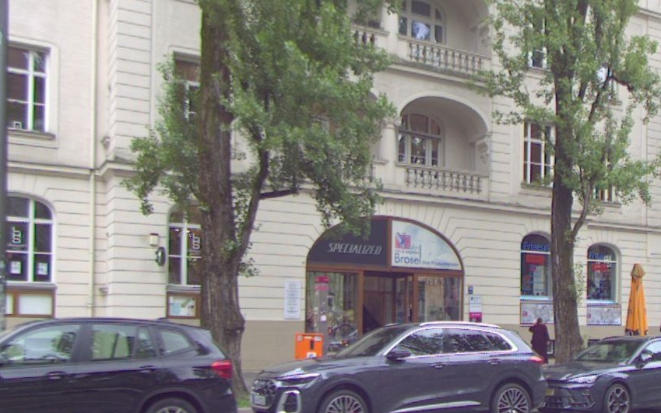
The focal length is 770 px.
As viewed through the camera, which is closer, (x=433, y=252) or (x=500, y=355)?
(x=500, y=355)

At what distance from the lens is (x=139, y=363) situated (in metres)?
9.46

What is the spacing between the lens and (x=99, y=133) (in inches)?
884

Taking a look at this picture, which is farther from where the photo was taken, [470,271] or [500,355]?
[470,271]

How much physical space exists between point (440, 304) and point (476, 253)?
210 cm

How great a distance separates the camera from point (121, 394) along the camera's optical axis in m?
9.04

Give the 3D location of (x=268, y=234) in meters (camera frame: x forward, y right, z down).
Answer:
(22.80, -1.75, 0.82)

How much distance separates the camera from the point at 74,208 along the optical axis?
22072mm

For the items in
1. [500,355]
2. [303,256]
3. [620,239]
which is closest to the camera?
[500,355]

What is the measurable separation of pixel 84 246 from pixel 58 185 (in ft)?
5.61

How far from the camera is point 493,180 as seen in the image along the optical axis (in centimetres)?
2635

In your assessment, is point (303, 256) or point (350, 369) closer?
point (350, 369)

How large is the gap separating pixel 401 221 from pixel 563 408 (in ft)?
38.8

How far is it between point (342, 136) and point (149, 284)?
28.3ft

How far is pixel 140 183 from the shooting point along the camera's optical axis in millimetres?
18364

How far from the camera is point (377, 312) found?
2774 cm

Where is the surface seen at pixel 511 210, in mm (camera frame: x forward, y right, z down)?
(26578, 6346, 121)

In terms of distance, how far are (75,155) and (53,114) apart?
3.77 ft

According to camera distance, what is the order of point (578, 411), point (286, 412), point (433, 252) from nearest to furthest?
point (286, 412) → point (578, 411) → point (433, 252)

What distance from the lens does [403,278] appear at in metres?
25.1

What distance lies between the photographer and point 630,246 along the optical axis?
3068cm

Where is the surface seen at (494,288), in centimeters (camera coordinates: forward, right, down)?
(2593, 566, 272)

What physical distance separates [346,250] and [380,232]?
52.6 inches
